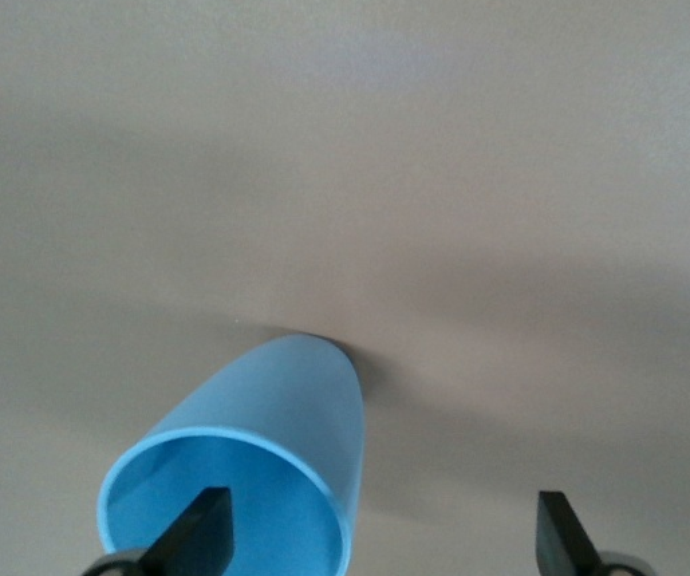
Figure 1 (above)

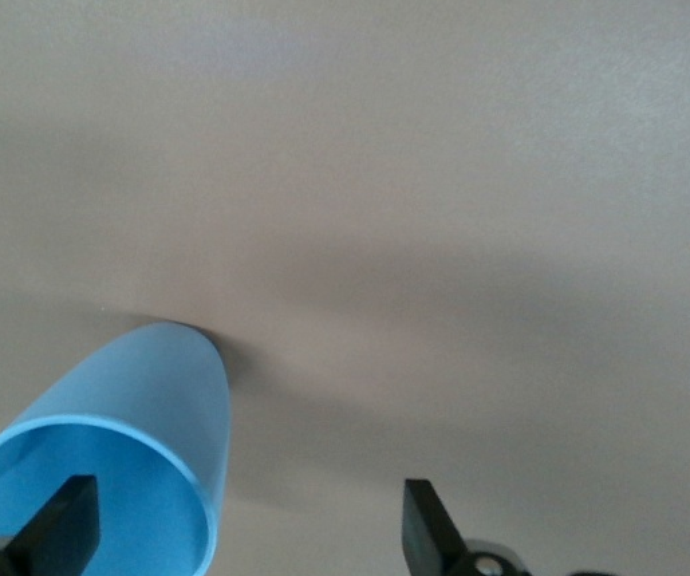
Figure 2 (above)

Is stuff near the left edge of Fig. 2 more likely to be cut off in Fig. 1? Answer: no
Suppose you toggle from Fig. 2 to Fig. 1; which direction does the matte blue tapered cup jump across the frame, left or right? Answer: right
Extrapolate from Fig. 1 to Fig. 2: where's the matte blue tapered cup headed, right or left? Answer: left
